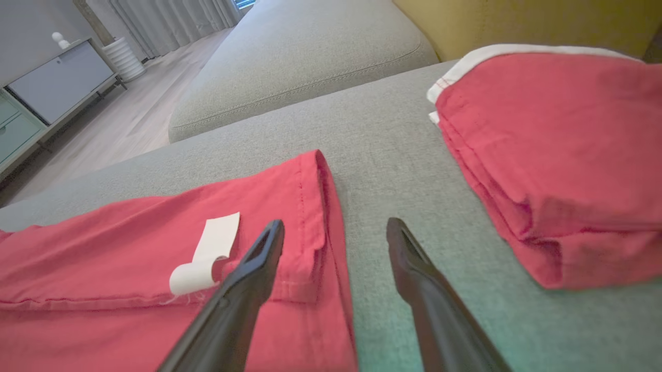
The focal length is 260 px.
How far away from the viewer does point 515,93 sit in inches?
6.20

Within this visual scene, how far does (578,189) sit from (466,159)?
0.064 metres

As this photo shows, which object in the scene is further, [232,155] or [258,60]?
[258,60]

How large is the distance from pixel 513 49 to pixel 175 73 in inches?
109.71

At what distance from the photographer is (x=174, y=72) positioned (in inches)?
89.65

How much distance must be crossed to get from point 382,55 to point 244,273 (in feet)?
1.474

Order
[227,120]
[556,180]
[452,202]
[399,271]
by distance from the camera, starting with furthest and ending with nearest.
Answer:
[227,120] → [452,202] → [556,180] → [399,271]

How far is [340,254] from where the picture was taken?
14.3cm

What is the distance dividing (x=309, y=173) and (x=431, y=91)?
0.122m

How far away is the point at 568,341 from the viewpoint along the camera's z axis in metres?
0.098

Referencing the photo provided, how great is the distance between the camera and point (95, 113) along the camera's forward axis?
2178 millimetres

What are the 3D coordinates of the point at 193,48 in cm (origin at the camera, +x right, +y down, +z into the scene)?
(-154.2, -177.4, 279.7)

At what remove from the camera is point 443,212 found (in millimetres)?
149

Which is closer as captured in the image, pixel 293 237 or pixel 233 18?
pixel 293 237

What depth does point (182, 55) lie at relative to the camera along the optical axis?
2.706 m

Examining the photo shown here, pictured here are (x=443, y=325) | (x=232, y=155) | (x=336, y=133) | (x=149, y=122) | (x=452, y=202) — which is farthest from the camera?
(x=149, y=122)

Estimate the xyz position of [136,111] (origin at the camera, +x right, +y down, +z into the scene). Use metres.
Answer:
(-1.419, -0.689, 1.812)

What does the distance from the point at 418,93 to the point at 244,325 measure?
0.818 feet

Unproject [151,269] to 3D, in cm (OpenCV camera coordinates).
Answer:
(-11.0, 3.9, 15.3)

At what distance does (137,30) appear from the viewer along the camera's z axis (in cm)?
293.2

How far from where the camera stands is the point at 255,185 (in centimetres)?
17.7

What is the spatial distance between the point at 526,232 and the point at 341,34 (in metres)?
0.490

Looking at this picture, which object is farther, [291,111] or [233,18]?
[233,18]
